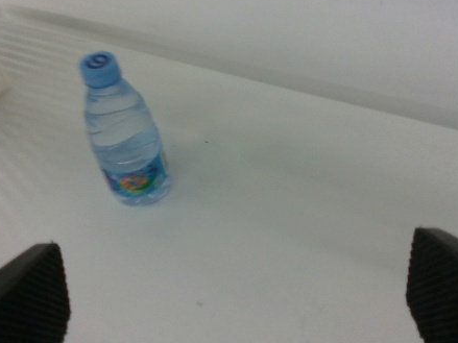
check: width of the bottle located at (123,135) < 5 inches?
Yes.

